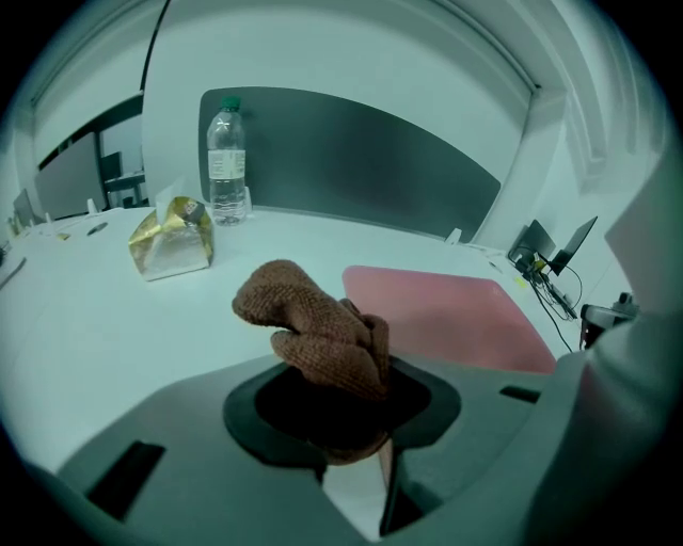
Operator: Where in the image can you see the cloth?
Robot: 315,331
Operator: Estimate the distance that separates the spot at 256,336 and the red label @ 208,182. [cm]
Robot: No red label in view, so I can't say.
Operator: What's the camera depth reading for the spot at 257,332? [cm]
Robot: ~13.3 centimeters
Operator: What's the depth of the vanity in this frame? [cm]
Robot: I don't see any vanity in this image.
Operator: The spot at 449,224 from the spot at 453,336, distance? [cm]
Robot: ~37.7 centimeters
